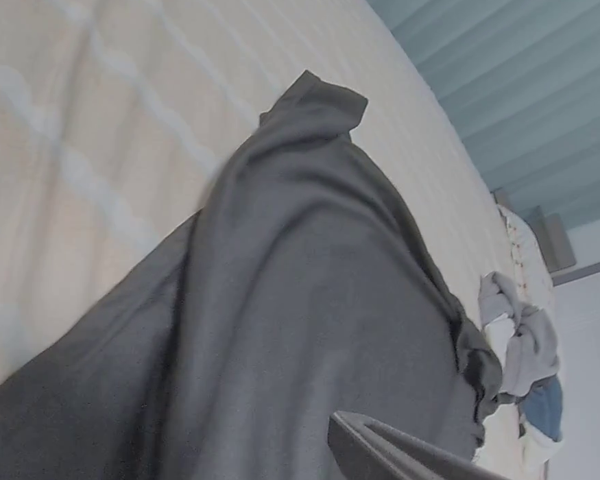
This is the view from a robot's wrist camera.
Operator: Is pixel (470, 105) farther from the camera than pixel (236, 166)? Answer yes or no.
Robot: Yes.
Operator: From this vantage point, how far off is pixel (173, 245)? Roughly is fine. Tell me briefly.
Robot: 0.16 m, roughly.
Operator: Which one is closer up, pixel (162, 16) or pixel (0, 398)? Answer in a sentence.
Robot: Pixel (0, 398) is nearer.
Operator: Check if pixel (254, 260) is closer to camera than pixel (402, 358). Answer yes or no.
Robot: Yes.
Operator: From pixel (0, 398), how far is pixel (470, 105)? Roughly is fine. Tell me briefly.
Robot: About 1.78 m.
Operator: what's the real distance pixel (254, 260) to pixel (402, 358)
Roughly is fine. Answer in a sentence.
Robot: That's roughly 0.19 m.
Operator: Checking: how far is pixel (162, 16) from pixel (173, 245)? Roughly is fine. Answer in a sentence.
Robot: My estimate is 0.19 m.
